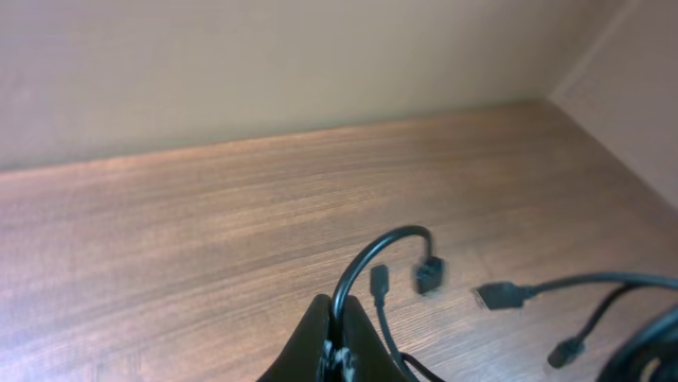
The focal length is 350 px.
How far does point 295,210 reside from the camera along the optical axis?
1.606 ft

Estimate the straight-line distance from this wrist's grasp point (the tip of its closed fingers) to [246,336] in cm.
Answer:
32.1

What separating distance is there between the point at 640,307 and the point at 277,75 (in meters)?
0.63

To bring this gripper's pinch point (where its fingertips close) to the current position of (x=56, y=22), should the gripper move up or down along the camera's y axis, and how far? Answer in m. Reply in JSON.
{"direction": "up", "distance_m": 0.210}

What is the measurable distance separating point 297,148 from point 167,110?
0.648ft

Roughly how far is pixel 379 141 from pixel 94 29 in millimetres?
428

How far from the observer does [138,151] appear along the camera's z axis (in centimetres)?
51.0

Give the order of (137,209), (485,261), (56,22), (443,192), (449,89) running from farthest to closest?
(449,89) > (443,192) > (485,261) > (137,209) > (56,22)

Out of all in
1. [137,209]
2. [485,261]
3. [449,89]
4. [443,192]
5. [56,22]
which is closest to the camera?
[56,22]

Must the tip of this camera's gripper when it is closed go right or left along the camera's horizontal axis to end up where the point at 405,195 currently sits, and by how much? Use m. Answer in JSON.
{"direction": "right", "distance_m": 0.105}

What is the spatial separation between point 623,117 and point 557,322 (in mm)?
521

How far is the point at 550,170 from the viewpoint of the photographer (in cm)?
65.7

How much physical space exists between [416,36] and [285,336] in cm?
48.4

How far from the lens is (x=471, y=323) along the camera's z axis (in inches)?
16.97

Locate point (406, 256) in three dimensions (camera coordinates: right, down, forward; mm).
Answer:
(92, 89, 476)

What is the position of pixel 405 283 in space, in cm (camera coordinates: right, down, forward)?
(8.6, 12.0, 44.9)

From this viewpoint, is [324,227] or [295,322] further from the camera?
[324,227]

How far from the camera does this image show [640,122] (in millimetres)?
690

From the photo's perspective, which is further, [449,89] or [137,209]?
[449,89]

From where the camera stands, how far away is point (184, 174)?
494mm

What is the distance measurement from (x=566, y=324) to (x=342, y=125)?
1.491ft

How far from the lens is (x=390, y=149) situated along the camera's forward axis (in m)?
0.61

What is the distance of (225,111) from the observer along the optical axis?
1.711 ft

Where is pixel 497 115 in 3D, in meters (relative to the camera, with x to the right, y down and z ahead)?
(0.344, -0.167, 0.745)

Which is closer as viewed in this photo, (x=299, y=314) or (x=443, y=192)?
(x=299, y=314)

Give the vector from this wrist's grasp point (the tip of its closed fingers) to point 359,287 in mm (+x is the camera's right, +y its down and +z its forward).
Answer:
(26, 85, 336)

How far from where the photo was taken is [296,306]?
404 millimetres
